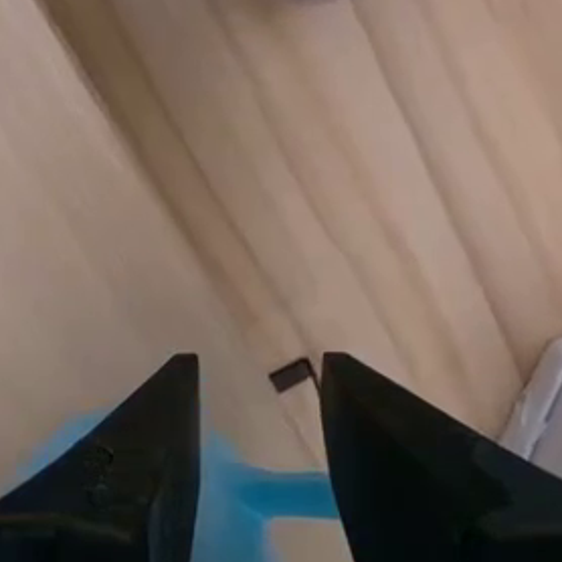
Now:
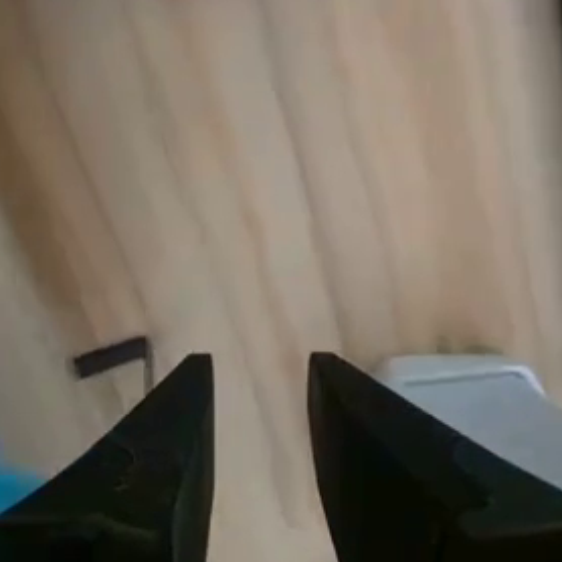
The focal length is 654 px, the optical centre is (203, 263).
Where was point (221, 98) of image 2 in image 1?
[343, 117]
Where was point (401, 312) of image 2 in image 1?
[558, 293]
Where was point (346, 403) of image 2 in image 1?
on the gripper
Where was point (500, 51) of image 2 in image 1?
out of view
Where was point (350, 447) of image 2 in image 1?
on the gripper
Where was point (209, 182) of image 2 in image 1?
[344, 199]
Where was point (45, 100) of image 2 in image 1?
[181, 150]
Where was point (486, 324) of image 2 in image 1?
out of view
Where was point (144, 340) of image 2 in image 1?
[305, 359]
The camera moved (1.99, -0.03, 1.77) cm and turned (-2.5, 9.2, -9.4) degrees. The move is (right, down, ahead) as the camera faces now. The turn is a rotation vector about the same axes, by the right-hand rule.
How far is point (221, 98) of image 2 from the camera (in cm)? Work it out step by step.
In image 1: (343, 117)
Lens distortion: small
Corrected for the turn = (343, 117) rotated by (2.5, -9.2, 9.4) degrees = (261, 107)
Disparity in x = 261 - 221 = 40 px
Pixels from centre = 261 - 203 = 58 px
Depth = (focal length · move right - pixels from centre · move ahead) / disparity = (654 · 1.99 - 58 · 1.77) / 40 = (1301.46 - 102.66) / 40 = 1198.8 / 40 = 30.0 cm
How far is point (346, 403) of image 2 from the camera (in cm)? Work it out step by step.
In image 1: it moves with the camera, so can't triangulate
Estimated depth ≈ 8.4 cm
